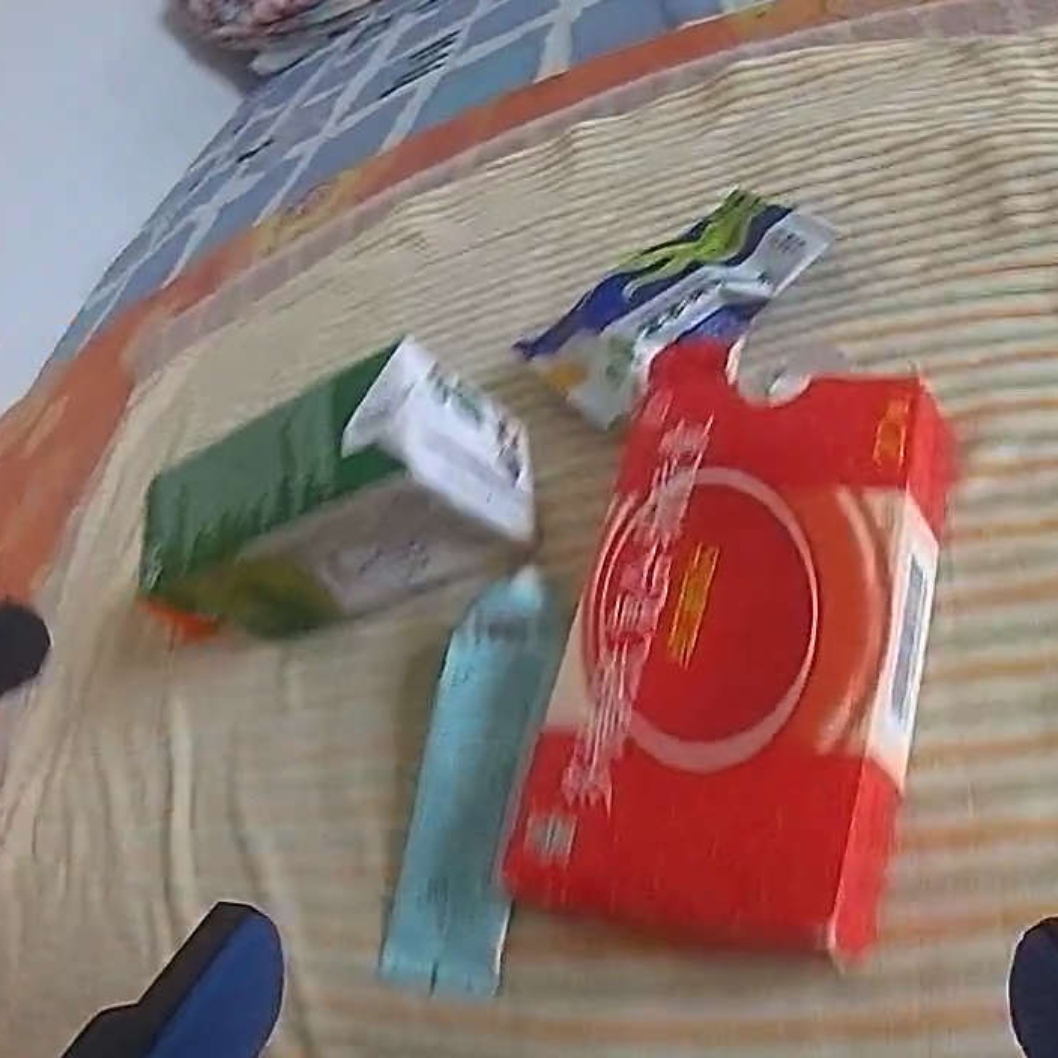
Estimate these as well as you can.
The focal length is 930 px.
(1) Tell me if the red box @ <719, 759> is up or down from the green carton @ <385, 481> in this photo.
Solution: down
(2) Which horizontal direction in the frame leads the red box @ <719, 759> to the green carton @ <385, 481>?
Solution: left
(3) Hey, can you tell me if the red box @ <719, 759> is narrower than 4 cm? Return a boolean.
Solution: false
